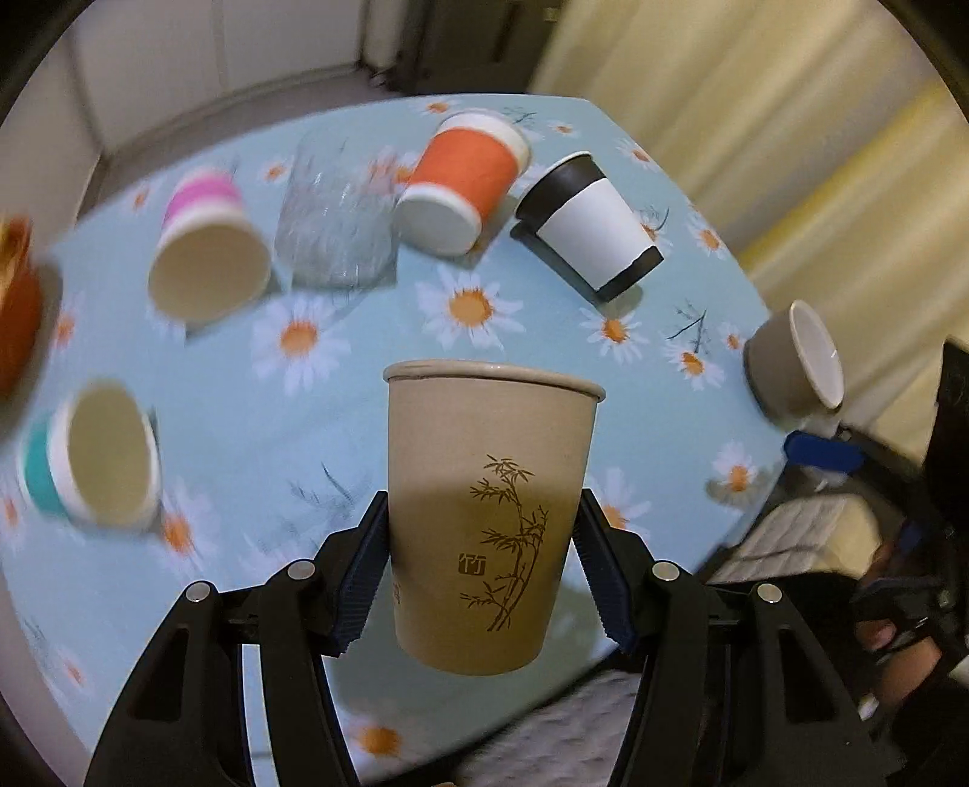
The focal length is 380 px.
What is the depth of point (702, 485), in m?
0.235
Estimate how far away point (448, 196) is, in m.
0.186
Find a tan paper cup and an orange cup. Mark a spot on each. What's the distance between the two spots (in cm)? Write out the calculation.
Tan paper cup: at (489, 444), depth ≈ 8.6 cm
Orange cup: at (476, 154), depth ≈ 19.4 cm
Difference in the image plane ≈ 16.3 cm
Depth difference = 19.4 - 8.6 = 10.8 cm
Distance = √(difference in the image plane² + depth difference²) = √(16.3² + 10.8²) = 19.6 cm
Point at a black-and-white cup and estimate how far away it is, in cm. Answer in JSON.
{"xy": [573, 209], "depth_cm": 20.8}
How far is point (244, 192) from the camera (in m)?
0.213
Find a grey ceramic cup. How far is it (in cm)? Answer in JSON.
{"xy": [792, 364], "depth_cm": 22.4}
